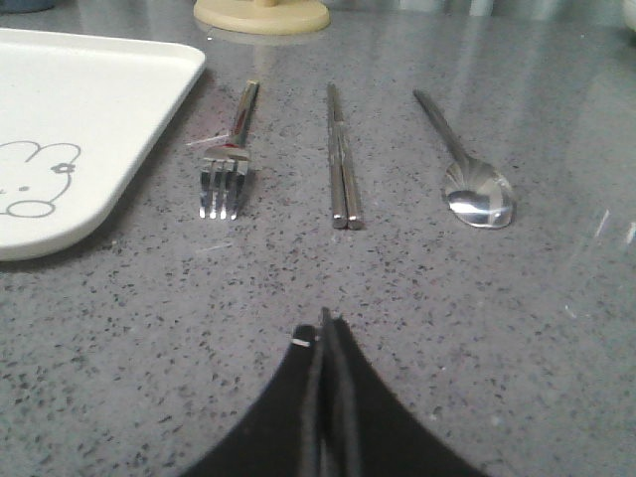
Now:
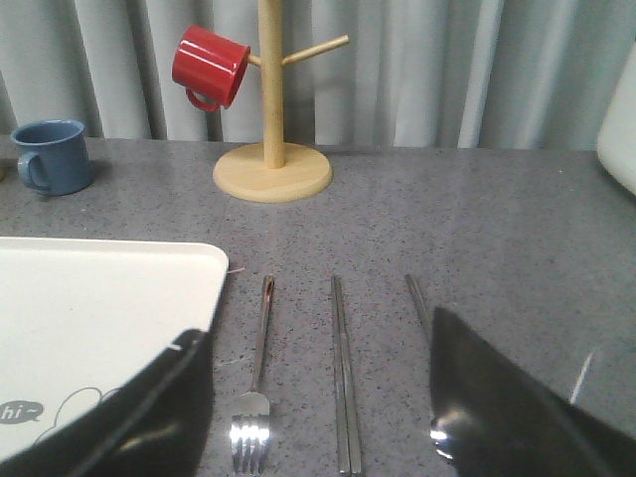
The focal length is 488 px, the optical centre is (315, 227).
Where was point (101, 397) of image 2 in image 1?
[39, 149]
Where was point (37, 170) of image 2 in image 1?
out of view
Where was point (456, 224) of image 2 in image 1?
[470, 61]
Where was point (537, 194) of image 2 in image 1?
[558, 48]
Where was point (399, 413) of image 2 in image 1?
[407, 185]
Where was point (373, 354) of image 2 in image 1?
[375, 142]
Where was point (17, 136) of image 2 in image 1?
out of view
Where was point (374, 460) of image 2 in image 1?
[376, 217]
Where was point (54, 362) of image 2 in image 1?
out of view
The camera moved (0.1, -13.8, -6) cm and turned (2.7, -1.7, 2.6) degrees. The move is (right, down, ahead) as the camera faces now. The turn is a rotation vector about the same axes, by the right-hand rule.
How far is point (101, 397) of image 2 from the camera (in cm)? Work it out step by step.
Same point in image 1: (39, 149)
Lens distortion: small
With the camera's turn undone = (39, 149) rotated by (-2.7, 1.7, -2.6) degrees = (57, 185)
Parallax in y = 185 − 397 = -212 px
Pixels from centre = 185 − 227 = -42 px
Depth = (focal length × move down − pixels from centre × move ahead) / parallax = (488 × (-13.8) − (-42) × (-6)) / (-212) = (-6734.4 − 252) / (-212) = -6986.4 / (-212) = 33.0 cm
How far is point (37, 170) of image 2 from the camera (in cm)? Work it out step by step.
Same point in image 1: out of view, so can't triangulate
Depth ≈ 54.3 cm
